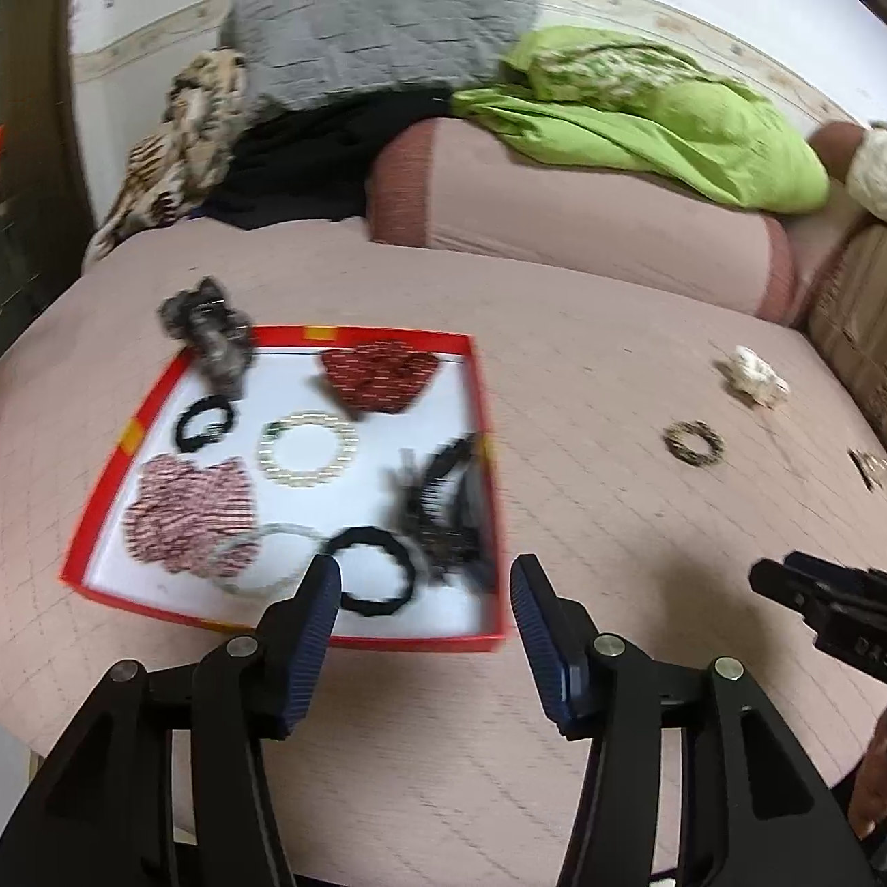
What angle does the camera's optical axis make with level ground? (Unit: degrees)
47
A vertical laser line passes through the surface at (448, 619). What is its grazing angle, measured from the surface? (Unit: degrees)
88
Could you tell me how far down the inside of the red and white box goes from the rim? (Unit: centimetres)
2.0
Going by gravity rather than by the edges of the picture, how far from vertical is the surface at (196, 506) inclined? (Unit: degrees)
72
